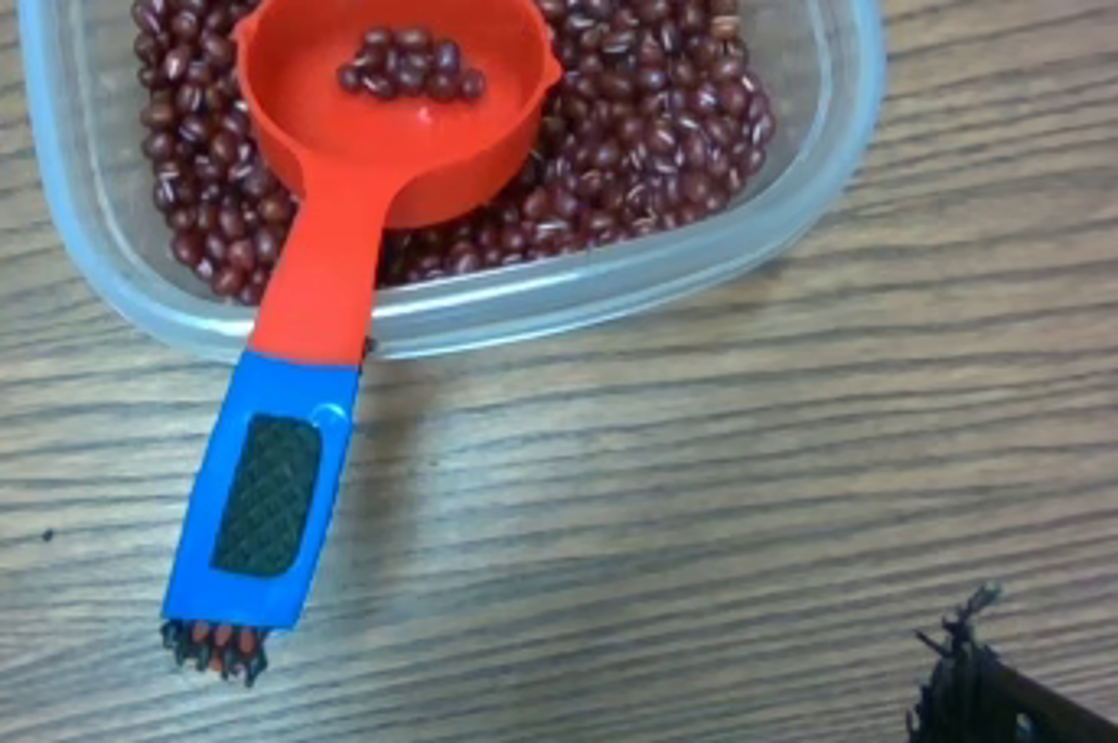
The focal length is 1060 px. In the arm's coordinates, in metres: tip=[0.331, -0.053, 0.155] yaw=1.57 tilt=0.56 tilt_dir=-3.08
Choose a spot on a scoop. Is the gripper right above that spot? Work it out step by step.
Scoop: pixel (246, 568)
Where the gripper would land: (437, 547)
Gap right in the image ≈ -0.028 m
Gap up in the image ≈ 0.005 m
Image right, in the arm's axes = (cos(yaw), sin(yaw)) = (cos(1.57), sin(1.57)) = (0.001, 1.000)
Image up, in the arm's axes = (-sin(yaw), cos(yaw)) = (-1.000, 0.001)
Move = gap right * image right + gap up * image up = -0.028 * (0.001, 1.000) + 0.005 * (-1.000, 0.001) = (-0.005, -0.028) m
Target = tip + move = (0.331, -0.053) + (-0.005, -0.028) = (0.326, -0.081) m
Length of the move = sqrt((-0.005)^2 + (-0.028)^2) = 0.028 m
Lined up (within 0.02 m)? 0.028 >= 0.02, so no
